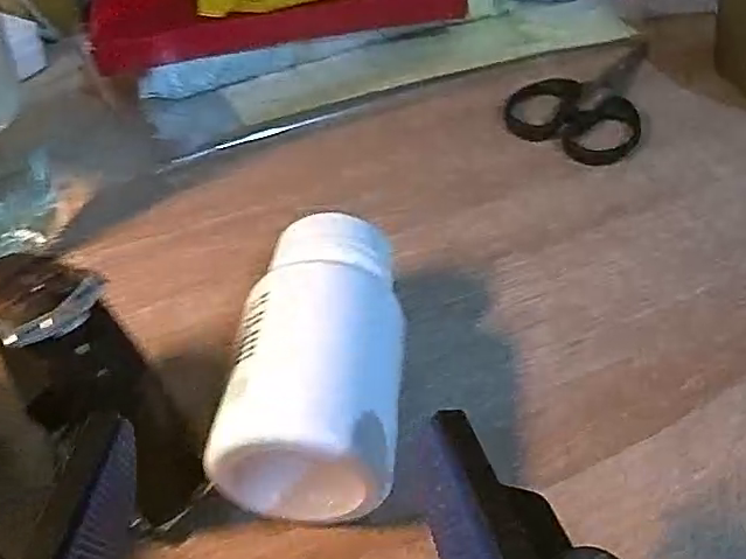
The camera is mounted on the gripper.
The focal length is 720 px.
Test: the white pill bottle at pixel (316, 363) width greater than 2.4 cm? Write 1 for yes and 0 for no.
1
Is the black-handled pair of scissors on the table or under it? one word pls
On
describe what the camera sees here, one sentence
A white bottle lies between two dark gripper fingers on a wooden table, with black-handled scissors, a dark glassy object and some colorful packaging around it.
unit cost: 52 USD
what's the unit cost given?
The unit cost is 52 USD.
